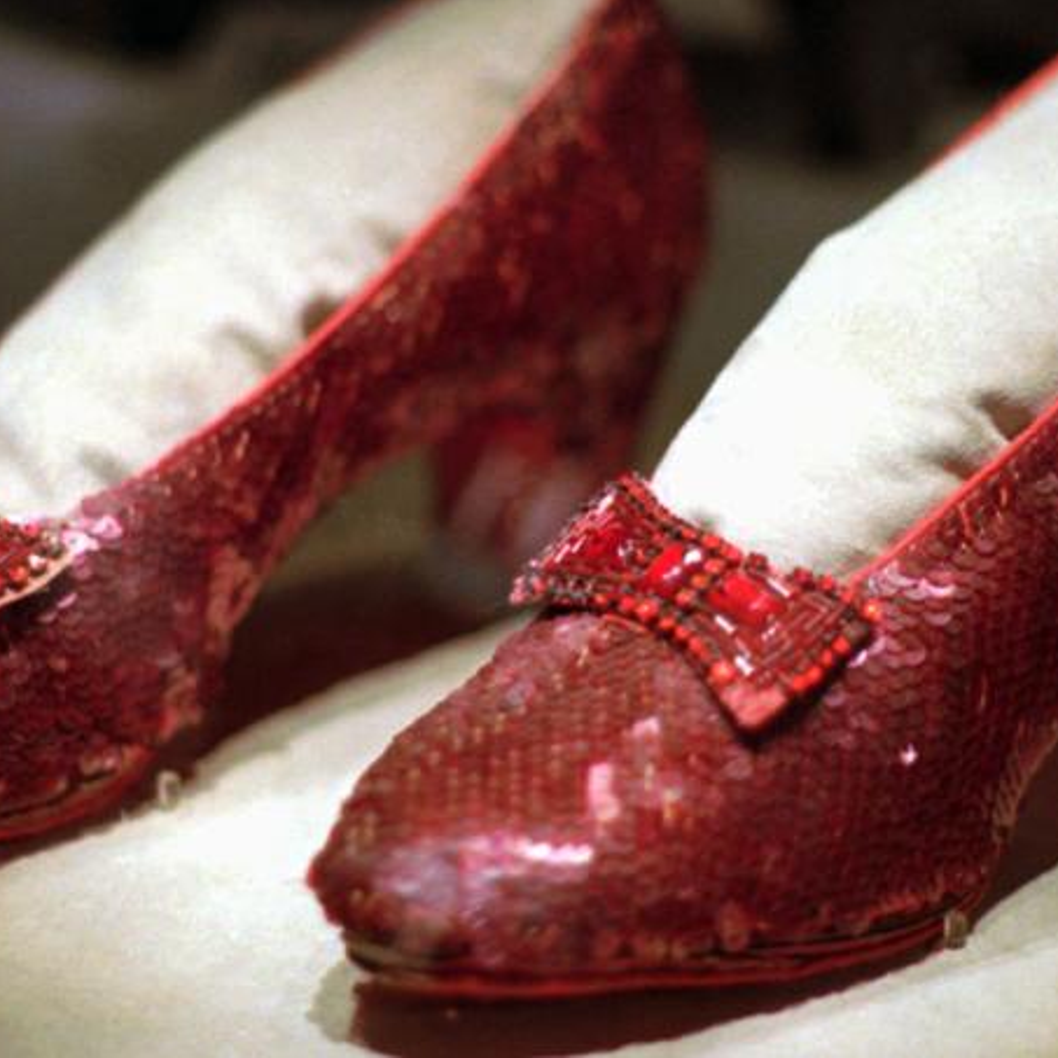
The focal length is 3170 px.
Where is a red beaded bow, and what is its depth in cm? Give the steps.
Position in the image: (704, 599)
Opposite edges: (559, 538), (844, 659)
Span in the image = √((844 − 559)² + (659 − 538)²) = 310 px
Real span ≈ 5.0 cm
Distance = focal length × real span / span in the image = 3170 × 5.0 / 310 = 51.1 cm
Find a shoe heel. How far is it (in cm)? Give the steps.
Position in the image: (538, 458)
Opposite edges: (447, 543), (657, 351)
Span in the image = √((657 − 447)² + (543 − 351)²) = 285 px
Real span ≈ 6.1 cm
Distance = focal length × real span / span in the image = 3170 × 6.1 / 285 = 67.8 cm
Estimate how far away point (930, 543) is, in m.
0.517
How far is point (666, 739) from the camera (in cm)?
49.8
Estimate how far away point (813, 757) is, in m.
0.500
